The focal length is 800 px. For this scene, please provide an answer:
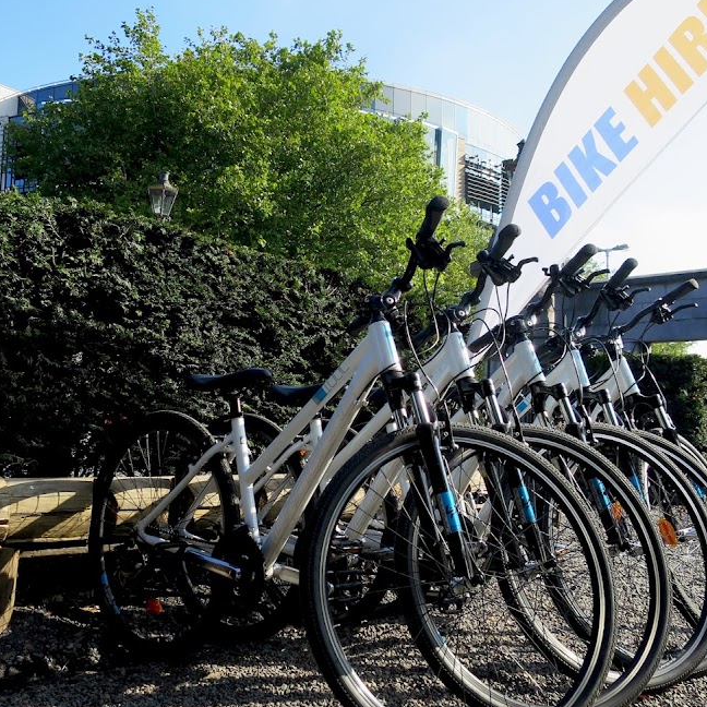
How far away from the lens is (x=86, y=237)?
4427mm

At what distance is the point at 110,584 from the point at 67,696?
64cm

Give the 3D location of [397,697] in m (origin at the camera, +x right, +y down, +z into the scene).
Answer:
(0.14, 1.13, 2.65)

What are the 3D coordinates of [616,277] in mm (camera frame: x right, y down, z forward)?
(1374, -396, 4176)

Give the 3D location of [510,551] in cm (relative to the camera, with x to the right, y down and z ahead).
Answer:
(46, 58, 234)

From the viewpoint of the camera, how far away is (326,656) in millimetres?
1991

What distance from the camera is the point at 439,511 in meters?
2.24

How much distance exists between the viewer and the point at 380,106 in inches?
2281

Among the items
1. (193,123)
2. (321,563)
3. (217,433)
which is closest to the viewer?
(321,563)

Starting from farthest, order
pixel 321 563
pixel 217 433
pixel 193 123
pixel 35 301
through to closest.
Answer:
pixel 193 123 → pixel 35 301 → pixel 217 433 → pixel 321 563

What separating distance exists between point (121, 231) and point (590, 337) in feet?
8.63

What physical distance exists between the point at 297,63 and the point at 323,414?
64.6 ft

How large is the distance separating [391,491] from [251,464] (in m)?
0.65

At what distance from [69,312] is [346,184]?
17.3 metres

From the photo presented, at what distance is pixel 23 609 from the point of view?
11.3ft

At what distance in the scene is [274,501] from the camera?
3.02 m

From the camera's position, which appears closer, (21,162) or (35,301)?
(35,301)

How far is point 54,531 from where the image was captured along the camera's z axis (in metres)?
3.34

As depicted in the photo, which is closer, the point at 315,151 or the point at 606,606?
the point at 606,606

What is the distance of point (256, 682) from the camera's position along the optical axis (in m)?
2.78

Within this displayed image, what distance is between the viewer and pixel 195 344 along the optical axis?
4789 mm

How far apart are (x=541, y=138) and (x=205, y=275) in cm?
325

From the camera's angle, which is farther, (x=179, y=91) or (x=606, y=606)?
(x=179, y=91)
